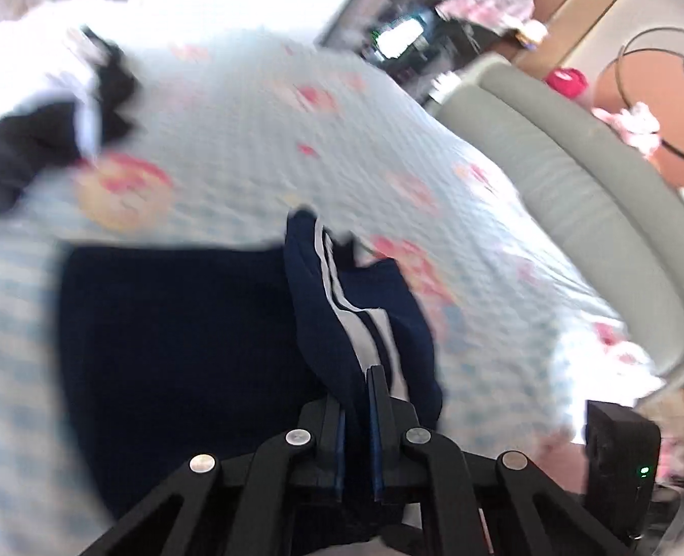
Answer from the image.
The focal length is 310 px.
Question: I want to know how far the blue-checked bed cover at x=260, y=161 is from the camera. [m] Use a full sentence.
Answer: The range from the camera to the blue-checked bed cover at x=260, y=161 is 0.416 meters.

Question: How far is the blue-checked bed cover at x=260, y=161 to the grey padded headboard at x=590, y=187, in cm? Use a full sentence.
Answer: The blue-checked bed cover at x=260, y=161 and the grey padded headboard at x=590, y=187 are 99.4 centimeters apart.

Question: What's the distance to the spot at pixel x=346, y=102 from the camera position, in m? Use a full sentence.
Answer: The spot at pixel x=346, y=102 is at a depth of 0.813 meters.

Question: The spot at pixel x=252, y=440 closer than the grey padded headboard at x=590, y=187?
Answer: yes

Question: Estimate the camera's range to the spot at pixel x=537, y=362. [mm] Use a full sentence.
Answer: From the viewpoint of this photo, the spot at pixel x=537, y=362 is 399 millimeters away.

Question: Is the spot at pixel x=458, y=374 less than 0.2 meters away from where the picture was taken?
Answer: no

